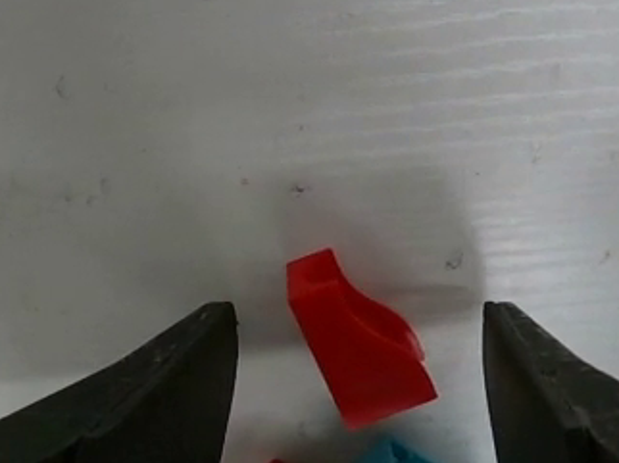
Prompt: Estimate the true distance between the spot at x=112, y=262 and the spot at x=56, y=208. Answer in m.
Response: 0.014 metres.

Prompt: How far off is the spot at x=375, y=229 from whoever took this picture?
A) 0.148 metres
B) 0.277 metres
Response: A)

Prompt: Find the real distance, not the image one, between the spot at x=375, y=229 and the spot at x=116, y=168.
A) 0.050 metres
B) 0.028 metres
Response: A)

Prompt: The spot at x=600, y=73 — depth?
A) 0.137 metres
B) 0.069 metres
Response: A)

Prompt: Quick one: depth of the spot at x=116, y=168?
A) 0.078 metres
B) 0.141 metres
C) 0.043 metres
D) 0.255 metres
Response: B)

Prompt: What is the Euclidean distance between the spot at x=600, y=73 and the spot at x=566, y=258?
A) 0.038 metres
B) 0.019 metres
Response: A)

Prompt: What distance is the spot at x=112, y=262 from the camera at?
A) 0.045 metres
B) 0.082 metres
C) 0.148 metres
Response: C)

